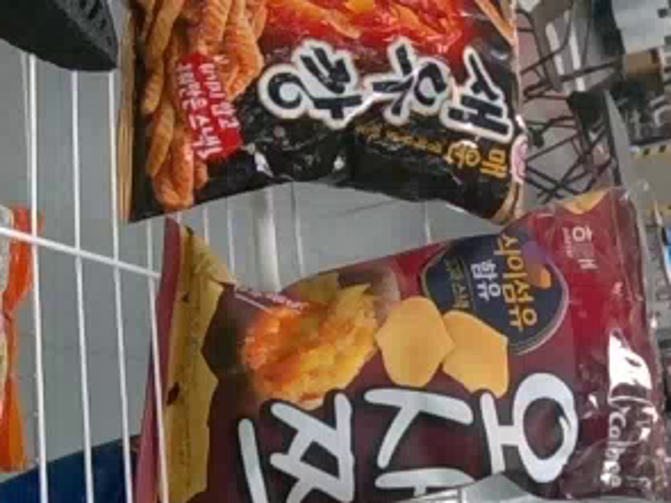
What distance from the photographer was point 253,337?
1.306ft

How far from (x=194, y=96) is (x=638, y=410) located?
251 millimetres

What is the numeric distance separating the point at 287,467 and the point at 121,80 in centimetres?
19.6

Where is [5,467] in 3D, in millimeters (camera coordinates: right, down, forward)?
(-185, 123, 535)

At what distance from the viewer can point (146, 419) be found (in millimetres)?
410

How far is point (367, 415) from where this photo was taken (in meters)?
0.385

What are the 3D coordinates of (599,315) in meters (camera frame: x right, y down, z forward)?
(0.125, 0.030, 0.414)

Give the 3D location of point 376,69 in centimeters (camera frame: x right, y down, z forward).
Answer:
(2.0, -8.6, 42.9)

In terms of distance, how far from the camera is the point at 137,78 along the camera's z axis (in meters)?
0.435

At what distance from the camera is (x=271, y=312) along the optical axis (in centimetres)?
40.6

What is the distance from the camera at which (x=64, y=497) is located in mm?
442

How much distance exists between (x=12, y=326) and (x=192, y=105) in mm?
225

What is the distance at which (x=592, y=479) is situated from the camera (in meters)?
0.402

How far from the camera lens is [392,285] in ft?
1.349

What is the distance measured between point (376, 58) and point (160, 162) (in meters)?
0.111

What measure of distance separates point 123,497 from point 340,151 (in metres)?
0.190

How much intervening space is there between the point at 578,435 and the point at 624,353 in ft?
0.153

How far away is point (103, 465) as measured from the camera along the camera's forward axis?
1.451ft
